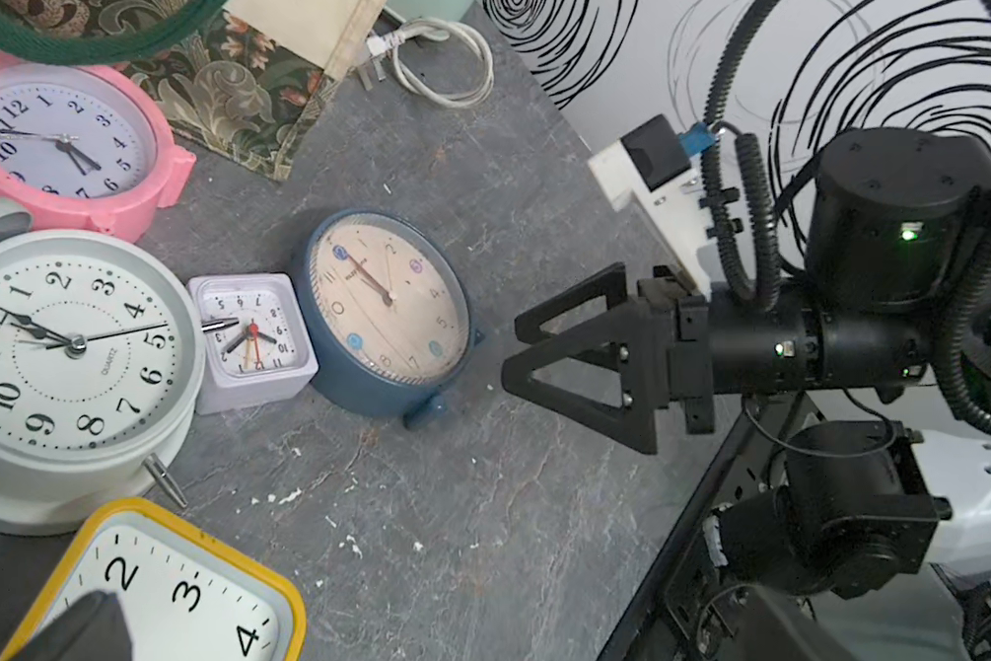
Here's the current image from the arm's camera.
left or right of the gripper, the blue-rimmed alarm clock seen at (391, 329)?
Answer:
Left
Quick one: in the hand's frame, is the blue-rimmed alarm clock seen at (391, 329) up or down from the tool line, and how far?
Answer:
Down 5.4 in
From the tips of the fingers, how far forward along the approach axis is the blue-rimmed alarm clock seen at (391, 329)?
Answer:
10.7 in
